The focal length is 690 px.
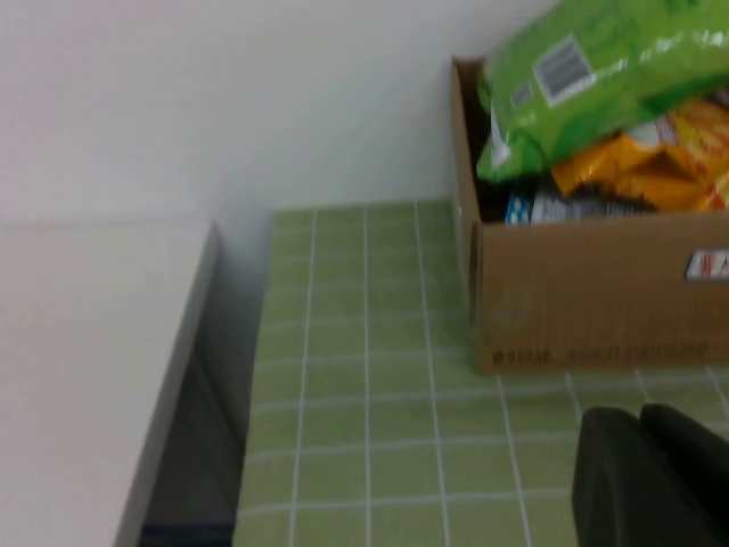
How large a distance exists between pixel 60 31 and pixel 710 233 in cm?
50.3

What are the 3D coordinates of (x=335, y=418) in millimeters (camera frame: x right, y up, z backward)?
(-19, -98, -497)

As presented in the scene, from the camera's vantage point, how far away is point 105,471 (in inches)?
19.21

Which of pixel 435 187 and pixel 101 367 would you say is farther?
pixel 435 187

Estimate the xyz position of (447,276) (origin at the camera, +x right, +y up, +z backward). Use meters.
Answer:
(0.074, 0.006, -0.593)

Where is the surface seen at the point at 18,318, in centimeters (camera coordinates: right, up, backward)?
(-30.3, -3.1, -61.4)

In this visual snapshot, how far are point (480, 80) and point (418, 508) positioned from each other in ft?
1.008

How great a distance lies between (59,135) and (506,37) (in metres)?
0.401

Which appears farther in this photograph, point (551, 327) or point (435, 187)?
point (435, 187)

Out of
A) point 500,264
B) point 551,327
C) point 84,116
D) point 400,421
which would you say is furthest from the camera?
point 84,116

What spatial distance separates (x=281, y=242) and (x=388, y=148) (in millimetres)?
133

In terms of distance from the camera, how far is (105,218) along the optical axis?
0.696 m

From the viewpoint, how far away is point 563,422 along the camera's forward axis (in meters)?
0.475

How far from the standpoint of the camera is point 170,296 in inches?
24.15

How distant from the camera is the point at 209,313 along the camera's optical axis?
79.8 centimetres

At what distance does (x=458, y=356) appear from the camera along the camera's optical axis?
0.528m

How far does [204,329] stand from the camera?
818mm

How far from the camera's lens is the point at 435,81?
583 mm

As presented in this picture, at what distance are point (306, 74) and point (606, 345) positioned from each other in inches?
12.76

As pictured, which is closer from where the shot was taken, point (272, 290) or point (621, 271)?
point (621, 271)

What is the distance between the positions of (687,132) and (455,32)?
0.659 feet

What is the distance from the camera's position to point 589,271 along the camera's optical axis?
42.0 centimetres

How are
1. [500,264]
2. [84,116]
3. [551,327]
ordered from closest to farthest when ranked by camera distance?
[500,264] < [551,327] < [84,116]
